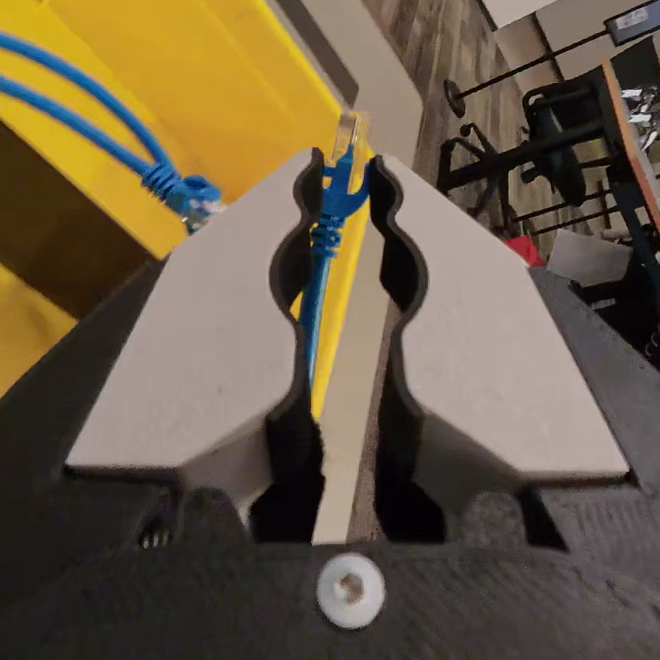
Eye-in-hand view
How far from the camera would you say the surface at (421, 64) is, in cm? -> About 280.1 centimeters
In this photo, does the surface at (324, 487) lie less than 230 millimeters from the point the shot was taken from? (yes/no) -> No
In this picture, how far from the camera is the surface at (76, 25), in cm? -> About 27.7 centimeters
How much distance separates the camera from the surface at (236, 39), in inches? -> About 10.7 inches
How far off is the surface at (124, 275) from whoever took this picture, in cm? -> About 23.2 centimeters
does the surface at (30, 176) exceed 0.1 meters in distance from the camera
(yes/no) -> Yes
